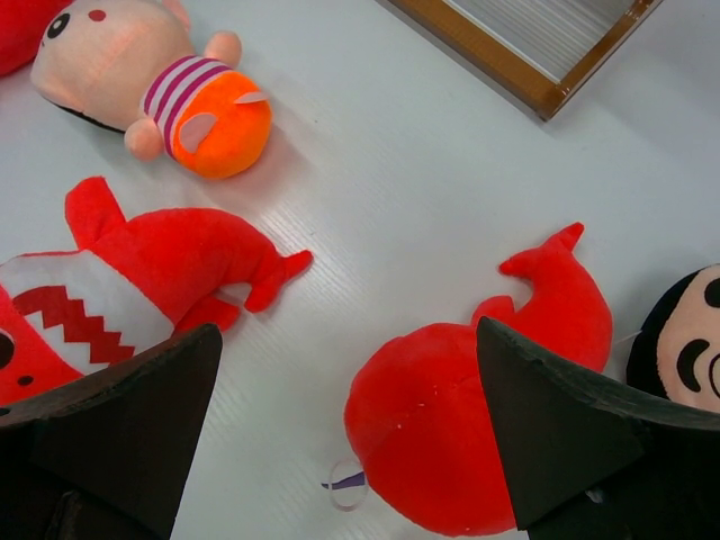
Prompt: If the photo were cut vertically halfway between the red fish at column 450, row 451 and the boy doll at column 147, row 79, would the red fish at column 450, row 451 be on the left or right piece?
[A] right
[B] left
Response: A

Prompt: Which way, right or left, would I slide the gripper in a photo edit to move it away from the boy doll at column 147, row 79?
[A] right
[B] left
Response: A

